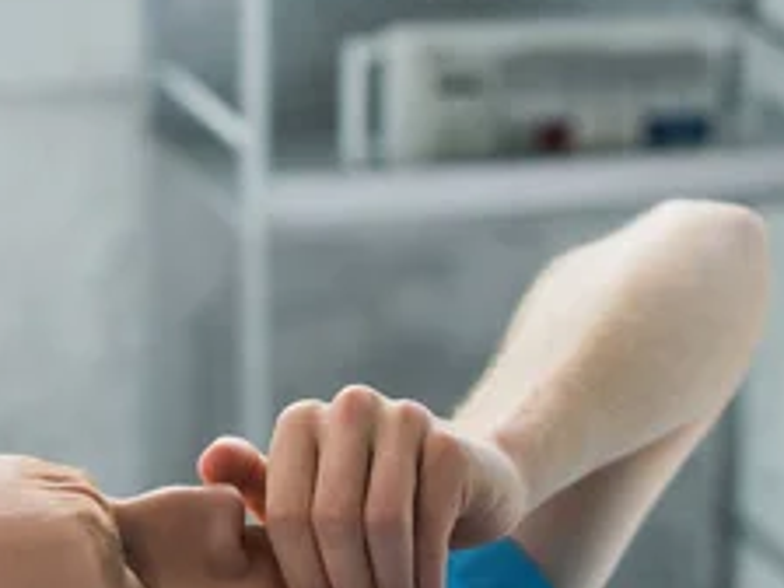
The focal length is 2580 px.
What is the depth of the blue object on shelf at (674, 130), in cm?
277.3
